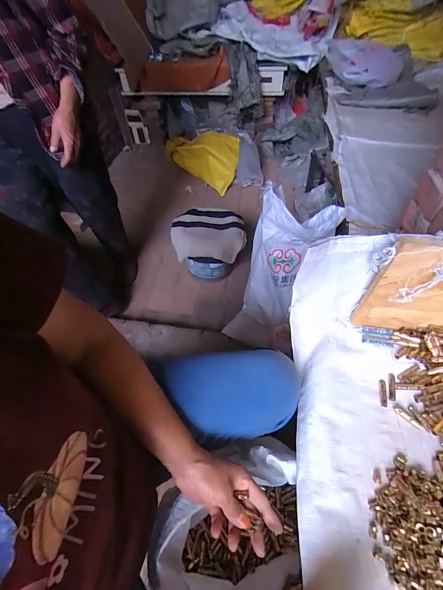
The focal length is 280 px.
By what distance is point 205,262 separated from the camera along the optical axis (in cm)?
122.2

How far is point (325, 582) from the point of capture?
0.315 metres

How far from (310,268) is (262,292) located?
0.624m

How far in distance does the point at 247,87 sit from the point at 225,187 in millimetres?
492

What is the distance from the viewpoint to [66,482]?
21.2cm

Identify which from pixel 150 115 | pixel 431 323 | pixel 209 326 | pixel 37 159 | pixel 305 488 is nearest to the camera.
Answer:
pixel 305 488

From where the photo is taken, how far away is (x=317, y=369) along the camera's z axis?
0.476 metres

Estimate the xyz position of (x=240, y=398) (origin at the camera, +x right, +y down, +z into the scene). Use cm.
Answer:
(2.8, 15.3, 41.6)

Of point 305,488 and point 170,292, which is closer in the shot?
point 305,488

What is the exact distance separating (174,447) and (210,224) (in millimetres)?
972

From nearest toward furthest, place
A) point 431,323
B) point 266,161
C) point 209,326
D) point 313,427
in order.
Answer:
point 313,427 → point 431,323 → point 209,326 → point 266,161

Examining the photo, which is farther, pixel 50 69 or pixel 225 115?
pixel 225 115

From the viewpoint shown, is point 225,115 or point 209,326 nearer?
point 209,326

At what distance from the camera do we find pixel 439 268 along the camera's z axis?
37.6cm

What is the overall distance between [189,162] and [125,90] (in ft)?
1.469

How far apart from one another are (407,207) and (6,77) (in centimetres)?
89.1

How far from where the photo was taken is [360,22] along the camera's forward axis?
1.263 meters

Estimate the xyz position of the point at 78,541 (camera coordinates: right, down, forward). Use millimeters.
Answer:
(-119, 205, 234)

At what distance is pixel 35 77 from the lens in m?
0.622

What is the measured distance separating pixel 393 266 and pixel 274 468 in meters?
0.350

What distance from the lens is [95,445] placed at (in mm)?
264

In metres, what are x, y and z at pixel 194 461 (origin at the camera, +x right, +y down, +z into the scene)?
(-0.035, 0.216, 0.365)

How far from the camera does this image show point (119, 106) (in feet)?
4.954
